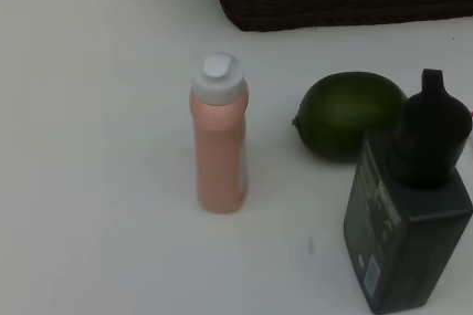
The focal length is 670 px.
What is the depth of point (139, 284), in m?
0.405
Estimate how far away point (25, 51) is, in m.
0.528
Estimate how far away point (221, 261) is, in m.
0.416
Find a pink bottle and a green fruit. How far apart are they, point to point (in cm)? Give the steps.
Pink bottle: pixel (218, 94), depth ≈ 35.3 cm
Green fruit: pixel (346, 105), depth ≈ 43.2 cm
Offset across the image ≈ 8.0 cm
Depth offset = 43.2 - 35.3 = 7.9 cm
Straight-line distance = √(offset across the image² + depth offset²) = √(8.0² + 7.9²) = 11.2 cm
